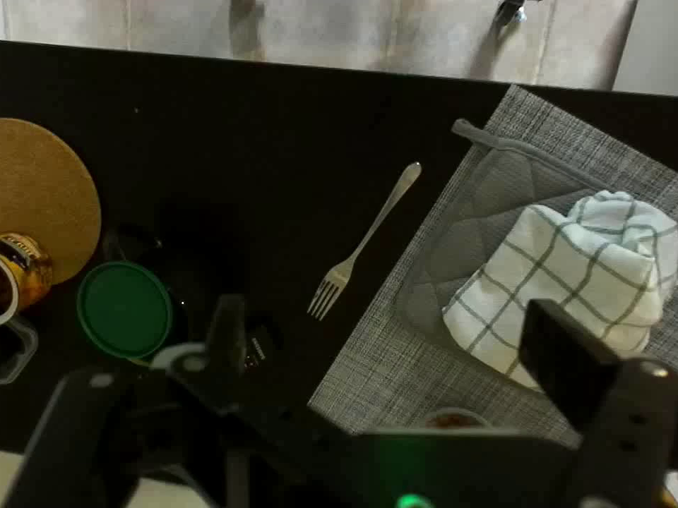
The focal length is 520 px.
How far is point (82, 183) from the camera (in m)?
0.542
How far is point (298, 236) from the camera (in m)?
0.519
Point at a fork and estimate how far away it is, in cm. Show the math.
Location: (356, 254)
Endpoints: (312, 316), (415, 161)
Size in pixels = √((415 − 312)² + (316 − 161)²) = 186 px
Actual size ≈ 18.7 cm
Depth = focal length × actual size ÷ size in pixels = 520 × 18.7 ÷ 186 = 52.3 cm
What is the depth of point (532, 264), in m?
0.446
